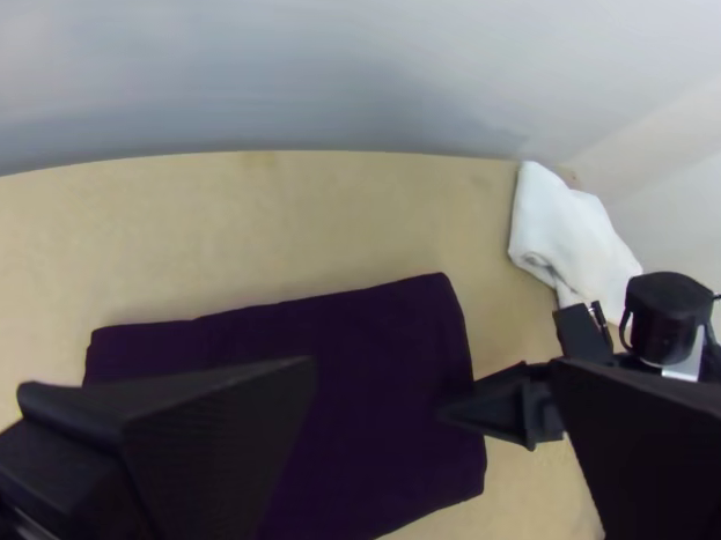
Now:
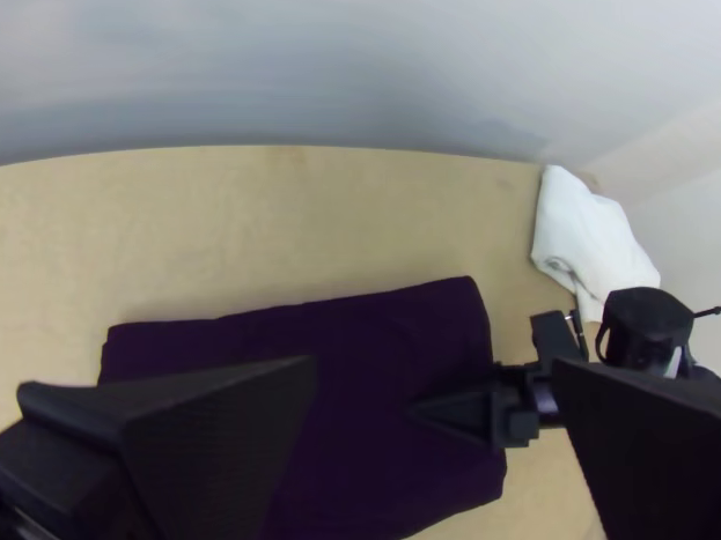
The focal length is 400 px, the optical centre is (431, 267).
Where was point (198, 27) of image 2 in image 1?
[173, 37]
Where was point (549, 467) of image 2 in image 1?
[532, 462]
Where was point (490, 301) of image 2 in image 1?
[464, 297]
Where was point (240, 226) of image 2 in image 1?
[216, 230]
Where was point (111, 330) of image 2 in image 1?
[94, 333]
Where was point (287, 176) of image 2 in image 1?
[262, 180]
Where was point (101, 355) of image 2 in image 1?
[85, 357]
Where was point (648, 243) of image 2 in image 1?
[629, 236]
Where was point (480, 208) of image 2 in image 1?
[455, 206]
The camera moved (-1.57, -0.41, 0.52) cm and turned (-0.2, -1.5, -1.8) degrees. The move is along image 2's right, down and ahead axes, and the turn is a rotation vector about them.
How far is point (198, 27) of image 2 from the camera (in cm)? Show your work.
In image 1: (173, 37)
Lens distortion: too large to triangulate
Depth by eye ≈ 29.6 cm
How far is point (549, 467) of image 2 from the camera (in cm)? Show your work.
In image 1: (532, 462)
Lens distortion: too large to triangulate
Depth by eye ≈ 45.5 cm
